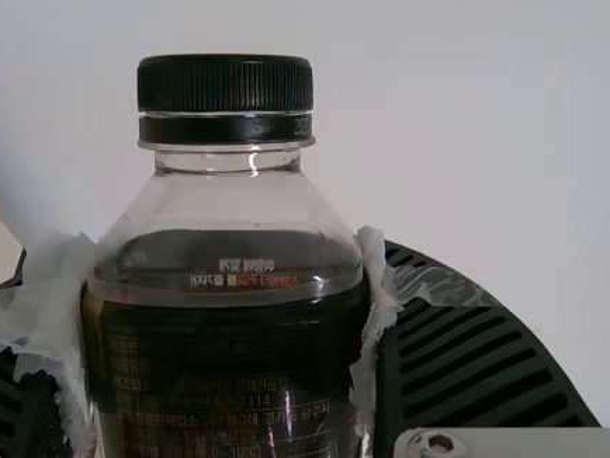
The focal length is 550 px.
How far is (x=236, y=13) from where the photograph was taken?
0.474 metres

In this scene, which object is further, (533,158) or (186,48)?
(533,158)

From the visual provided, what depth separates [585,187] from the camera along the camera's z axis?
662 mm

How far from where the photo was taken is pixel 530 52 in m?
0.519

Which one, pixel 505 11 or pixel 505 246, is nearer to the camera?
pixel 505 11

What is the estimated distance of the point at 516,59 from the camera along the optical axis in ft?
1.717

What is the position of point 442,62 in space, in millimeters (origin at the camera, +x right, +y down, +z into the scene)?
(127, -156, 521)

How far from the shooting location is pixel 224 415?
0.092 m

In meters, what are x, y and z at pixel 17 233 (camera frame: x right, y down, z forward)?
(-0.379, 0.006, 0.700)

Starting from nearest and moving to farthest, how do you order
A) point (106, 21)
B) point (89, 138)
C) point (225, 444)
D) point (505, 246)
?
1. point (225, 444)
2. point (106, 21)
3. point (89, 138)
4. point (505, 246)

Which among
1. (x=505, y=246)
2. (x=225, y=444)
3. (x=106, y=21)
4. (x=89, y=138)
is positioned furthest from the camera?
(x=505, y=246)

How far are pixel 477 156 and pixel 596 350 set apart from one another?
0.615 meters

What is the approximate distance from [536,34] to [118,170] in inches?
17.89

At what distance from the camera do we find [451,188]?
2.143ft

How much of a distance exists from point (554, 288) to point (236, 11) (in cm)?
62.7

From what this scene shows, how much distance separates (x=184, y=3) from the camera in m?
0.466

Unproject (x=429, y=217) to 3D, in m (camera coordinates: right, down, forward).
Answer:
(0.154, -0.015, 0.691)

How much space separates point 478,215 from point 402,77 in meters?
0.236

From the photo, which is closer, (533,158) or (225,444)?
(225,444)

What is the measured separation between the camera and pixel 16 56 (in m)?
0.500

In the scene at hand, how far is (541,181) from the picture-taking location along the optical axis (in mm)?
651

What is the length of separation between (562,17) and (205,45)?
318mm

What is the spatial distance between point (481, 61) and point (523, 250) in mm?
322
